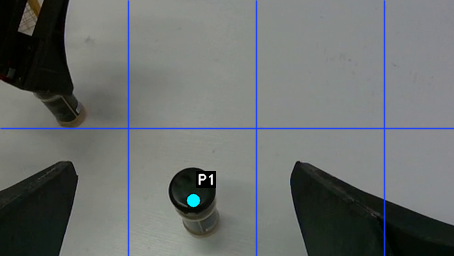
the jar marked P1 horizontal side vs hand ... right
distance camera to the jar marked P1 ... 31 cm
